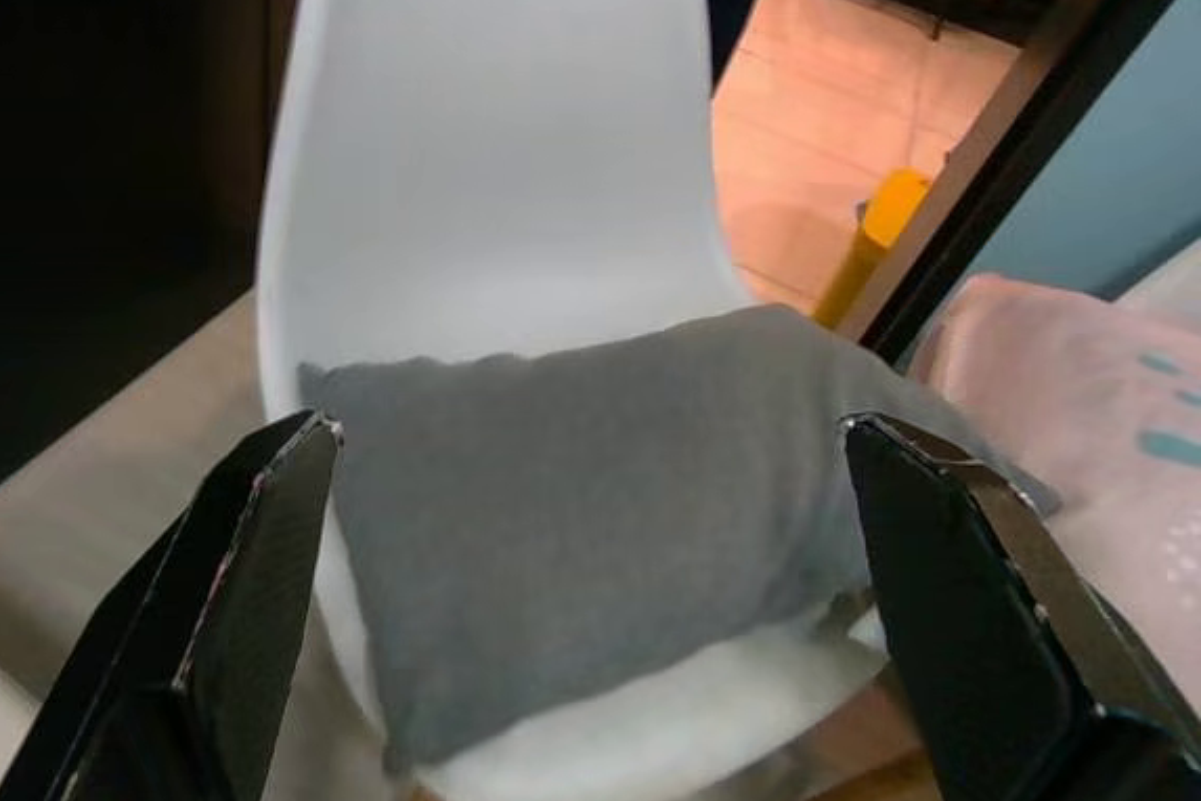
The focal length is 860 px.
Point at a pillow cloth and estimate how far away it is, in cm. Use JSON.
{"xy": [569, 521], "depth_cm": 44.1}
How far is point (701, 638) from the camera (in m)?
0.42
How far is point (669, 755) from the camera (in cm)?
46.7
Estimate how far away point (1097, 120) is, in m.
0.73
